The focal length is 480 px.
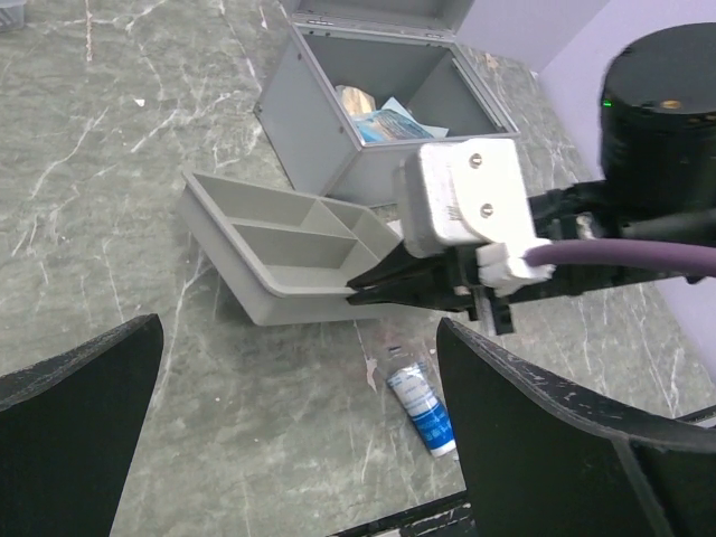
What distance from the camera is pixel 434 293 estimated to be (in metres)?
0.264

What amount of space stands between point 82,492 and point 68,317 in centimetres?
30.1

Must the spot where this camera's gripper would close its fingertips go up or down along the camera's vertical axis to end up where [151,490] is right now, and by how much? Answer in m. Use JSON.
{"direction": "down", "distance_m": 0.136}

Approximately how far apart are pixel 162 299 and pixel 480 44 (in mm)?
811

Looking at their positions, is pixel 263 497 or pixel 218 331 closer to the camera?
pixel 263 497

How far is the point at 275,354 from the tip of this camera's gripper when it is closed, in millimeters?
284

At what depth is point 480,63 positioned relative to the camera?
918 millimetres

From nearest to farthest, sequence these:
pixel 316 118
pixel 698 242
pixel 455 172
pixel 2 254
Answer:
pixel 455 172
pixel 698 242
pixel 2 254
pixel 316 118

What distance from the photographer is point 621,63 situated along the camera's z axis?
0.201m

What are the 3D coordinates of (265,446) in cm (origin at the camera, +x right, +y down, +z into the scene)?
(-7.4, 14.2, 37.7)

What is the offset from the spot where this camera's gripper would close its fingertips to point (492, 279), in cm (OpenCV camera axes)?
(6.9, -1.4, 3.8)

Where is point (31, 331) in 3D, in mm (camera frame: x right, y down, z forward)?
(-237, 46, 330)

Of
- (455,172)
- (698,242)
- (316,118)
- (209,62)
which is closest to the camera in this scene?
(455,172)

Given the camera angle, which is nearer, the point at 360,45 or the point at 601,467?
the point at 601,467

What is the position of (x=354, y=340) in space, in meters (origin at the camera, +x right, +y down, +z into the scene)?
(-0.005, 0.070, 0.470)

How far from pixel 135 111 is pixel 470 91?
0.392 meters

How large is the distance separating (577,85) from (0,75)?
0.965 metres

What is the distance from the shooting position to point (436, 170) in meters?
0.184

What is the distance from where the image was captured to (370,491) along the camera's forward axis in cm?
40.4

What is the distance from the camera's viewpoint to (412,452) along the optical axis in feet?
1.452

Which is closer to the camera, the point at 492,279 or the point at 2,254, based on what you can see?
the point at 492,279

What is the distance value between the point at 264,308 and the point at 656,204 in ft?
0.682

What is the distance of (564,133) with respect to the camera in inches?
37.05

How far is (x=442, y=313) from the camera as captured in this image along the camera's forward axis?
0.547 metres

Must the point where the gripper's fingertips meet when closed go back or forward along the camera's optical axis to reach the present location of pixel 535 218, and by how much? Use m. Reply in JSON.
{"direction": "forward", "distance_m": 0.098}

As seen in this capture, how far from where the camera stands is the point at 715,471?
0.050 meters

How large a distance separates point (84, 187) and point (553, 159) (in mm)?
749
